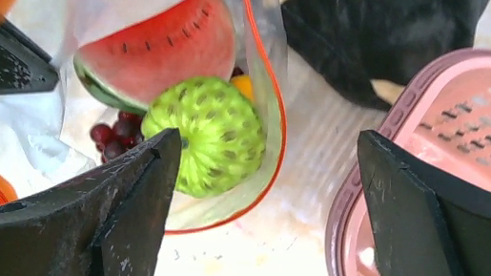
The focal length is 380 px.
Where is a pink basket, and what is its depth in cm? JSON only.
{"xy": [480, 114], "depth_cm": 31.0}
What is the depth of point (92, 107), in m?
0.40
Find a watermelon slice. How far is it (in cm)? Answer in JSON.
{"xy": [125, 68], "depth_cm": 24.8}
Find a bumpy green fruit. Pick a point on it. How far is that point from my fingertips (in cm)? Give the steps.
Where the fingertips would meet: pixel (269, 134), depth ≈ 14.9 cm
Bumpy green fruit: pixel (216, 120), depth ≈ 21.4 cm
Forward = object depth - fingertip depth = 21.4 - 14.9 = 6.5 cm
Right of the fingertips ≈ -3.2 cm
Down from the fingertips ≈ 0.1 cm
Total distance = √(forward² + right² + down²) = √(6.5² + (-3.2)² + 0.1²) = 7.2 cm
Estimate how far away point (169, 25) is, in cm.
27.8
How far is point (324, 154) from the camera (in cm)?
39.6
